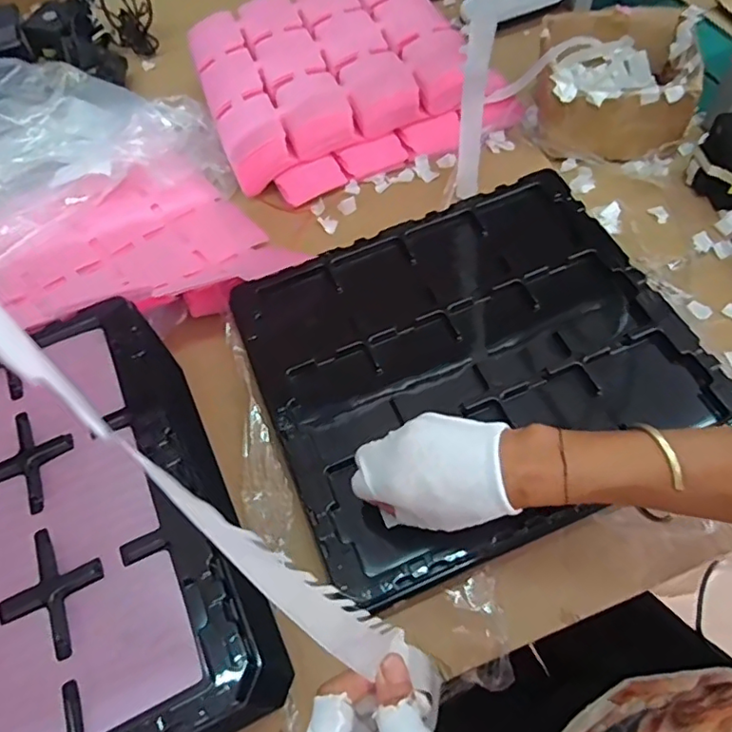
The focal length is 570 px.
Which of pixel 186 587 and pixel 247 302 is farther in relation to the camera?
pixel 247 302

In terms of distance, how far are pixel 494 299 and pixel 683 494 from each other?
0.256 metres

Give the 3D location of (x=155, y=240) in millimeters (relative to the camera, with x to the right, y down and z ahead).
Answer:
(-243, -145, 671)

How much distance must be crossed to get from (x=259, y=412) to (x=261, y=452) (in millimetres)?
38

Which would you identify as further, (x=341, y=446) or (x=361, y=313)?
(x=361, y=313)

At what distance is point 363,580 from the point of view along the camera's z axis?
1.394 ft

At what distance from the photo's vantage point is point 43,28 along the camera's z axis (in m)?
0.890

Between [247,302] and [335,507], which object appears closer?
[335,507]

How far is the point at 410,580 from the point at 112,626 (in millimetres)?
207

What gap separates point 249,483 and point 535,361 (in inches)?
10.98

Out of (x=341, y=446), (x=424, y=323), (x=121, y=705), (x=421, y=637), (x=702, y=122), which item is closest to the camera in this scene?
(x=121, y=705)

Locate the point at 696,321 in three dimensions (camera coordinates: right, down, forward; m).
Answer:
(0.337, -0.045, 0.570)

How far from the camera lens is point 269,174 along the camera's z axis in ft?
2.236

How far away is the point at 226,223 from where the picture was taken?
2.223 ft

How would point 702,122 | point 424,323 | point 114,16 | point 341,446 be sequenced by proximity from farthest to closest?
1. point 114,16
2. point 702,122
3. point 424,323
4. point 341,446

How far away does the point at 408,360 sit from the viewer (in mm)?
527

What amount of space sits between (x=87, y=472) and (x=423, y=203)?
46.3 cm

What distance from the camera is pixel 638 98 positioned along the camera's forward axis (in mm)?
628

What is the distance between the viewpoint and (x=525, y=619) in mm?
428

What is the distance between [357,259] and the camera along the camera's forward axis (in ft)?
1.936

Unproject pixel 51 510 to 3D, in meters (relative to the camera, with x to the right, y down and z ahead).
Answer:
(-0.224, 0.104, 0.407)

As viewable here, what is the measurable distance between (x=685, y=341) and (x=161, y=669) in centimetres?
48.2

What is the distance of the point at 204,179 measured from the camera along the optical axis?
2.395 ft
